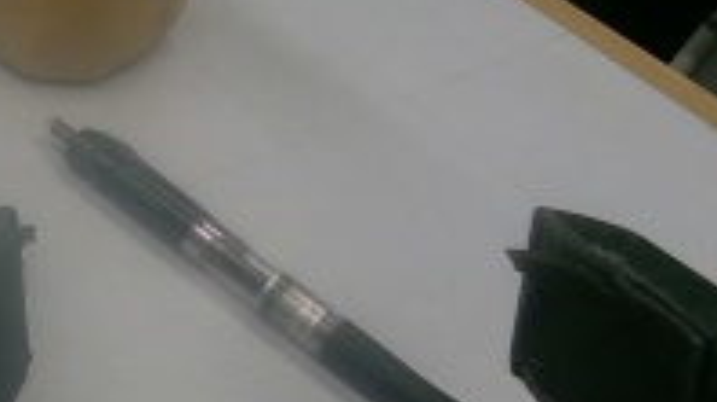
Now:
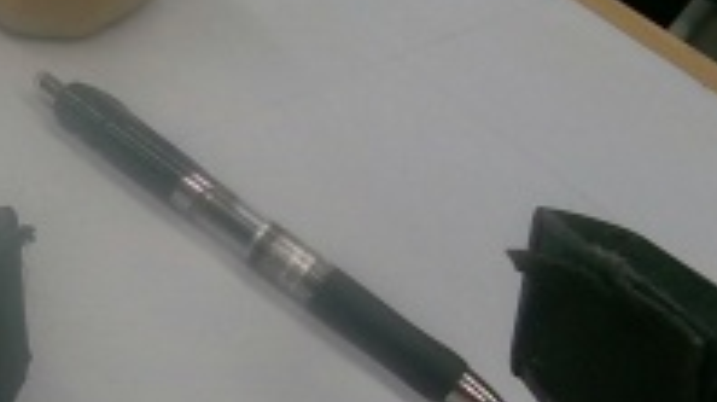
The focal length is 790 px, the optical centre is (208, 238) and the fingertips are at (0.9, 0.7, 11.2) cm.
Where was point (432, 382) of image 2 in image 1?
out of view
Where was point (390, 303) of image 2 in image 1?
[401, 357]
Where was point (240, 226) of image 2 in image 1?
[250, 277]
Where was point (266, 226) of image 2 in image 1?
[276, 277]
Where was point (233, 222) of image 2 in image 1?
[243, 273]
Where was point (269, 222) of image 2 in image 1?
[279, 273]
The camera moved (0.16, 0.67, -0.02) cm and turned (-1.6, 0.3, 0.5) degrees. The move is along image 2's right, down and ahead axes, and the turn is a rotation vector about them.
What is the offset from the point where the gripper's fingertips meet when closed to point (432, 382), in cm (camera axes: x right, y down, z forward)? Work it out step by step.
Match in image 1: out of view, so can't triangulate
Depth ≈ 17.8 cm
Right of the camera = (x − centre x) × depth / focal length = (432 − 208) × 17.8 / 790 = 5.0 cm
Down from the camera = (y − centre y) × depth / focal length = (382 − 238) × 17.8 / 790 = 3.2 cm
Offset = (right, down, depth) − fingertips = (5.0, 3.2, 17.8) − (0.9, 0.7, 11.2) = (4.1, 2.5, 6.6) cm
Between the fingers? no
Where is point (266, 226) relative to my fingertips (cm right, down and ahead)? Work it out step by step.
Match in image 1: (276, 277)
Lens distortion: small
Corrected for the turn = (276, 277) rotated by (1.6, -0.3, -0.5) degrees = (272, 254)
Parallax in y = 254 − 226 = 28 px
Pixels from centre = 254 − 238 = 16 px
Depth = (focal length × move down − pixels from centre × move ahead) / parallax = (790 × 0.67 − 16 × (-0.02)) / 28 = (529.3 − (-0.32)) / 28 = 529.62 / 28 = 18.9 cm
Right of the camera = (x − centre x) × depth / focal length = (266 − 208) × 18.9 / 790 = 1.4 cm
Down from the camera = (y − centre y) × depth / focal length = (226 − 238) × 18.9 / 790 = -0.3 cm
Offset = (right, down, depth) − fingertips = (1.4, -0.3, 18.9) − (0.9, 0.7, 11.2) = (0.5, -1.0, 7.7) cm
Between the fingers? no
